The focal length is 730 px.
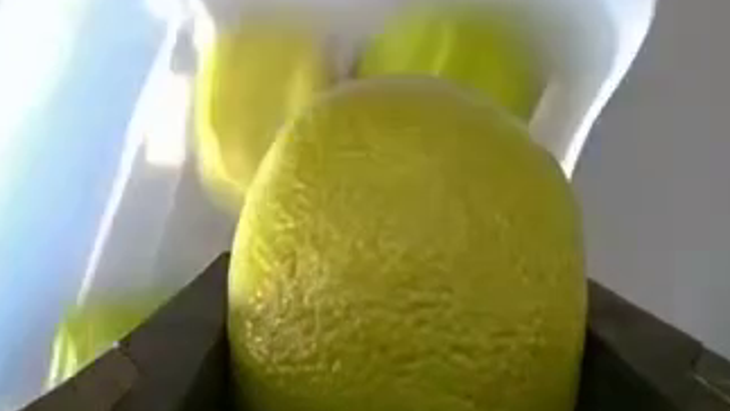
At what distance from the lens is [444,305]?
0.075 m

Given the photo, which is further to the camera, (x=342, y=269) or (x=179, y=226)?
(x=179, y=226)

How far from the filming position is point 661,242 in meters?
0.239

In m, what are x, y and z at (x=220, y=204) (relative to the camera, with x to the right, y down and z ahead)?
(-0.049, -0.001, 0.245)

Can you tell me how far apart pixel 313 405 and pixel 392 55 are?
0.133m

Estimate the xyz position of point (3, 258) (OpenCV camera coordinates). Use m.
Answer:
(-0.101, 0.015, 0.198)

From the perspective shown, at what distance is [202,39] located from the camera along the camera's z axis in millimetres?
246

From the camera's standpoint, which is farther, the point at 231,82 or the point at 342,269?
the point at 231,82

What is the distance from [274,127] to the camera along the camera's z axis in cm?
19.5

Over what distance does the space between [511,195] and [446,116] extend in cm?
1.1

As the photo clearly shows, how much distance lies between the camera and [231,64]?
0.644 feet

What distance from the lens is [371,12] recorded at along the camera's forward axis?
24.2 centimetres

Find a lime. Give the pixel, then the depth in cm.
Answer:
(407, 312), 7.5 cm

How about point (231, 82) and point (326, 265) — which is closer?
point (326, 265)

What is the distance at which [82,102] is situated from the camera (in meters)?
0.207

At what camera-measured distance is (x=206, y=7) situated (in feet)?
0.810

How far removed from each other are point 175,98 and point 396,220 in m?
0.188

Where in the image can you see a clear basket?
[44, 129]

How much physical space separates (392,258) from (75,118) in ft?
0.522
